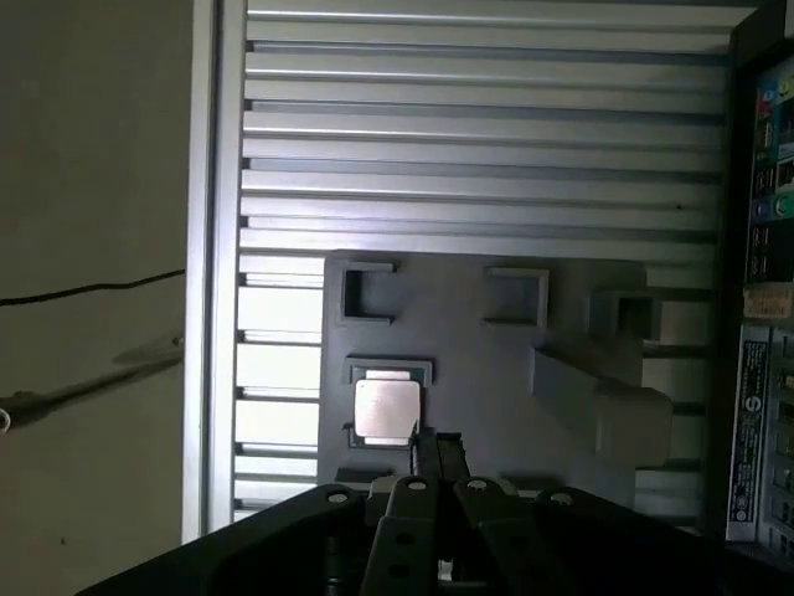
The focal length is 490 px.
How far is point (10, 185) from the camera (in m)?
1.159
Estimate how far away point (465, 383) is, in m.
0.332
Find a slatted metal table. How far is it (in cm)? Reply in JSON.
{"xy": [472, 149], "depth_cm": 33.3}
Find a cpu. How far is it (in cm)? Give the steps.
Pixel: (385, 410)
Edge pixels: (353, 411), (420, 413)
Apparent size = sqrt((420 - 353)^2 + (413 - 411)^2) = 67 px
Actual size: about 4.3 cm
Depth = focal length * actual size / apparent size = 490 * 4.3 / 67 = 31.4 cm
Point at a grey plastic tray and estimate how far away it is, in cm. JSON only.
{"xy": [483, 349], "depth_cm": 33.1}
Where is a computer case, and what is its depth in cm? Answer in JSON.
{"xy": [759, 311], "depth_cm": 29.8}
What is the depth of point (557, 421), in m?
0.333
